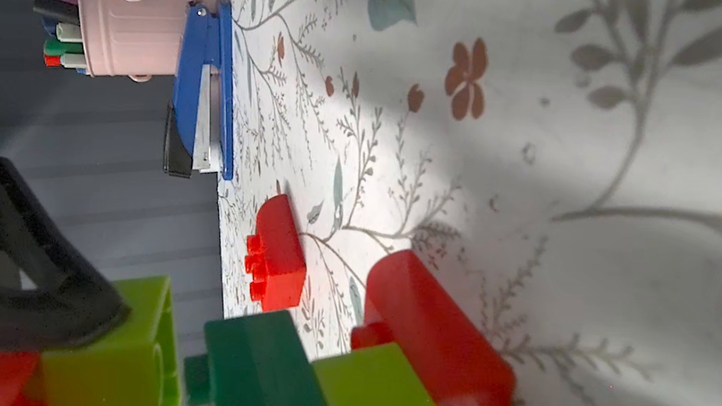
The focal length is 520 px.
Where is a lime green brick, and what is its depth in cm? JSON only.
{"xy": [109, 381], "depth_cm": 9.4}
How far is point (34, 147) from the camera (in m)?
0.562
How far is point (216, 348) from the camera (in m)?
0.104
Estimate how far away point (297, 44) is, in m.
0.233
